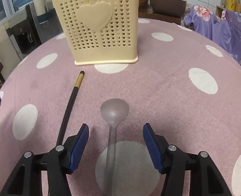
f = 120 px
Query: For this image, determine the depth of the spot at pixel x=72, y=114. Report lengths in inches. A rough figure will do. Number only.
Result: 6
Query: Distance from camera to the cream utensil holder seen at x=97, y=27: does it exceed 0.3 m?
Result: no
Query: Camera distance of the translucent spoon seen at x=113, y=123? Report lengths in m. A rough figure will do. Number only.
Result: 0.14
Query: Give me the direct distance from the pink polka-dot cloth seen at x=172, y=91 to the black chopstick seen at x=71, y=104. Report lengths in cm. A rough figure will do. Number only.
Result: 16
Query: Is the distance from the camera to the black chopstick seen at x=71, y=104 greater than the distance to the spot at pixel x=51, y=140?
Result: yes
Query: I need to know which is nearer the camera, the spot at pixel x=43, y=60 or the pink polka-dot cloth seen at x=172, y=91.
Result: pink polka-dot cloth seen at x=172, y=91
